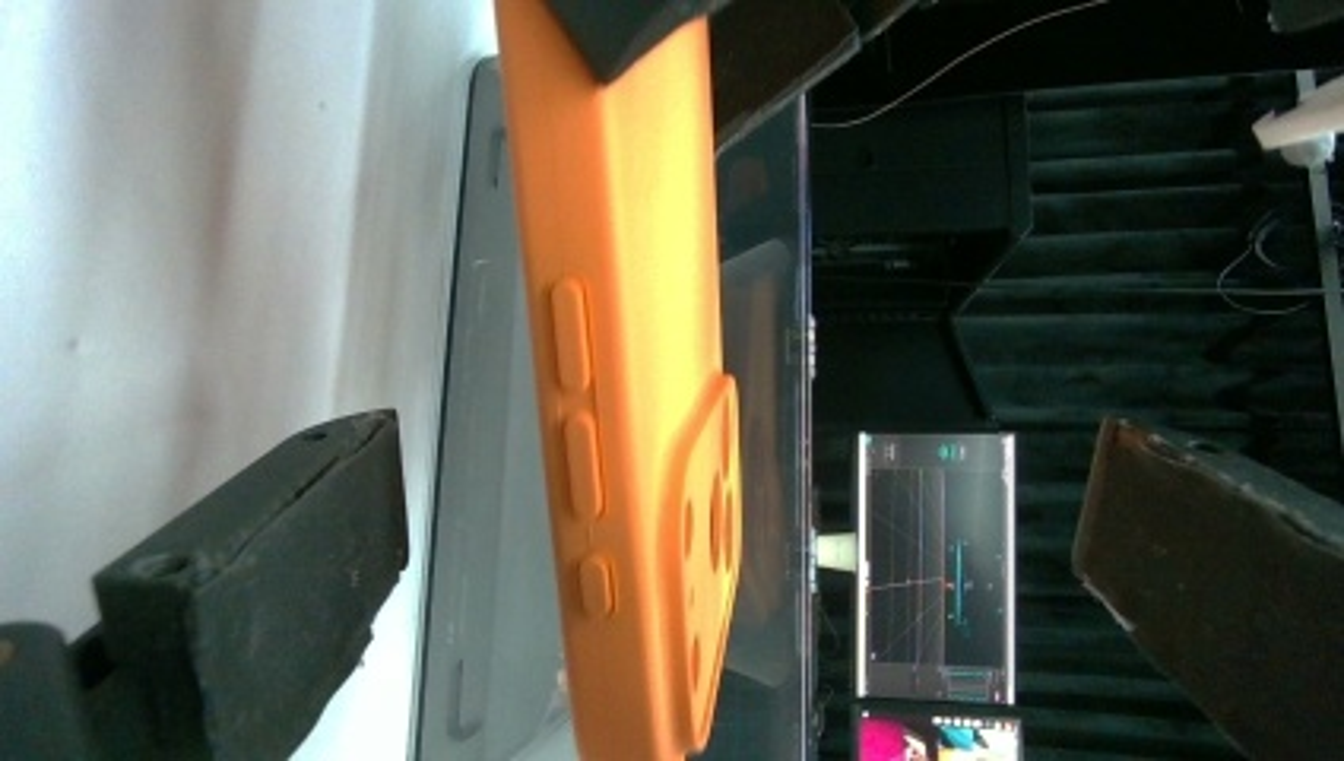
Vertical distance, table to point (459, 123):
0.0 centimeters
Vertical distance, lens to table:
10.2 centimeters
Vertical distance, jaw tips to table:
8.6 centimeters
